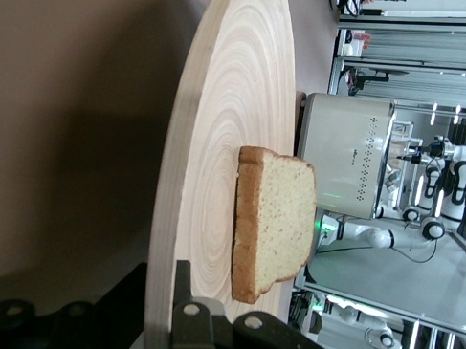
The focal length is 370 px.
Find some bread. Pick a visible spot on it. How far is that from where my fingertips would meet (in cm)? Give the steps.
Where the fingertips would meet: pixel (159, 281), depth: about 16.4 cm
Bread: pixel (277, 185), depth: about 25.9 cm
Forward = object depth - fingertip depth = 25.9 - 16.4 = 9.5 cm
Right of the fingertips: about 7.6 cm
Down from the fingertips: about -3.2 cm
Total distance = sqrt(forward^2 + right^2 + down^2) = sqrt(9.5^2 + 7.6^2 + (-3.2)^2) = 12.6 cm
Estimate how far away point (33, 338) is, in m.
0.102
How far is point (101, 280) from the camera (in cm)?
20.6
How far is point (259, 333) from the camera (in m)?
0.104
